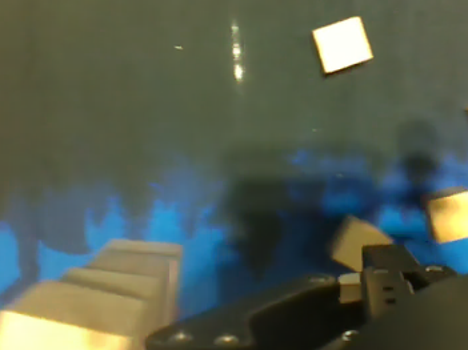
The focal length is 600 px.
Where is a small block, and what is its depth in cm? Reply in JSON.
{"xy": [358, 234], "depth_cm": 40.3}
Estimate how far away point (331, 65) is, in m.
0.400
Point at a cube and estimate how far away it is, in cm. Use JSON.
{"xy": [343, 43], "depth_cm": 40.1}
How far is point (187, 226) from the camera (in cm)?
42.6
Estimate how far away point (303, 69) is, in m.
0.428
